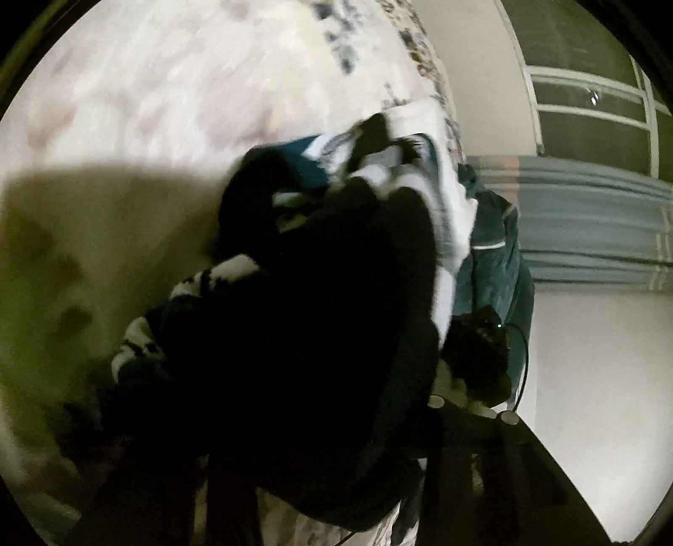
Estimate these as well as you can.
In the depth comparison of point x=475, y=161 and point x=353, y=83, the closer one is point x=353, y=83.
The camera is separated from point x=203, y=170 by 3.6 inches.
Measured in 3D, the distance from point x=203, y=170 to point x=333, y=131 is 4.6 inches.
The camera is separated from point x=500, y=293 by 25.9 inches.
